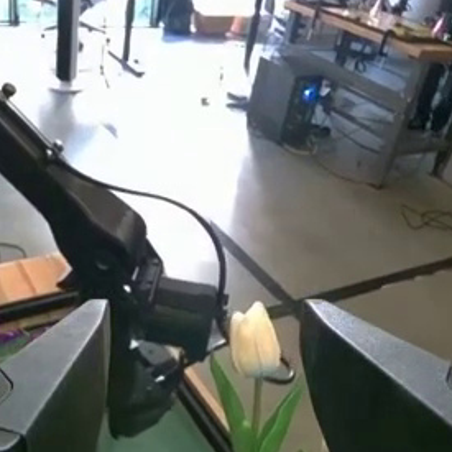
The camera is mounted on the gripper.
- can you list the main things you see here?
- tulip, gripper fingers, black robot arm, workbench, computer tower, cables, floor
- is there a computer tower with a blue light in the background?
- yes, there's a dark one by the workbench with a blue light on it.
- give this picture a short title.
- robot arms around a flower
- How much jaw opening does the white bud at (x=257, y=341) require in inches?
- ~1.2 inches.
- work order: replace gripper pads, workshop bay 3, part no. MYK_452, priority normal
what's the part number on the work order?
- the part number is MYK_452.
